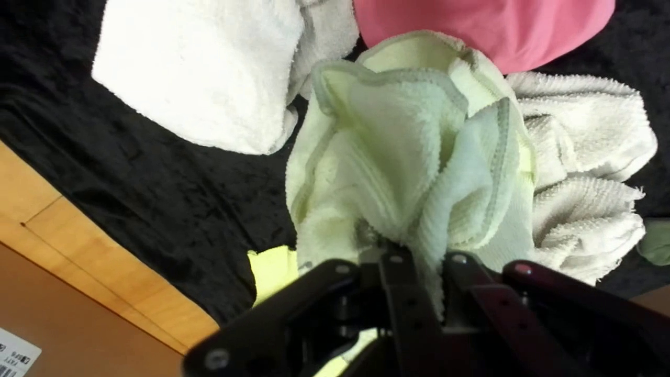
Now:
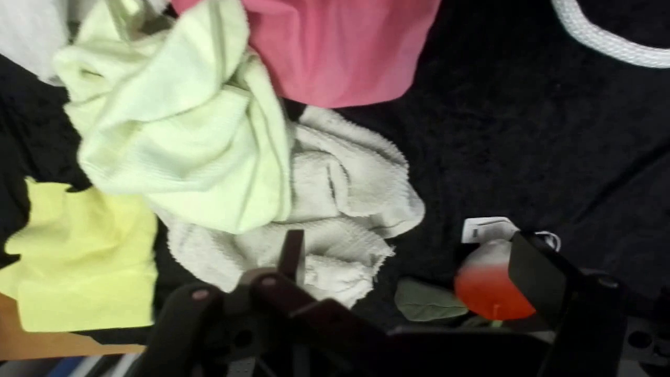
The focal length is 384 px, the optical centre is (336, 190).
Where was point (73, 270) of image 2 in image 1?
hidden
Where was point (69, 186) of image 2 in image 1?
[286, 247]
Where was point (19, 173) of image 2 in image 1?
[240, 251]
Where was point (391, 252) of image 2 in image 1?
[641, 194]
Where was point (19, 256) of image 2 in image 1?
hidden
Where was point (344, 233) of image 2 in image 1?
[585, 191]
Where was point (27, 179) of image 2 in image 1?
[249, 253]
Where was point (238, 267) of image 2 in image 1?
hidden
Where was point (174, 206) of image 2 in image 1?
hidden
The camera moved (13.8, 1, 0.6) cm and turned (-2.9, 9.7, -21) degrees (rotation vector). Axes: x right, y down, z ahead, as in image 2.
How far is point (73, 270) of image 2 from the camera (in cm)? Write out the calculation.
In image 1: hidden, so can't triangulate
Depth by eye ≈ 42.5 cm
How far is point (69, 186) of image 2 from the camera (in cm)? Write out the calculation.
In image 1: (286, 247)
Lens distortion: small
With the camera's turn undone = (286, 247) rotated by (2.9, -9.7, 21) degrees = (205, 195)
Disparity in x = 205 - 69 = 136 px
Pixels from centre = 205 - 336 = -131 px
Depth = (focal length · move right - pixels from centre · move ahead) / disparity = (384 · 13.8 - (-131) · 0.6) / 136 = (5299.2 - (-78.6)) / 136 = 5377.8 / 136 = 39.5 cm
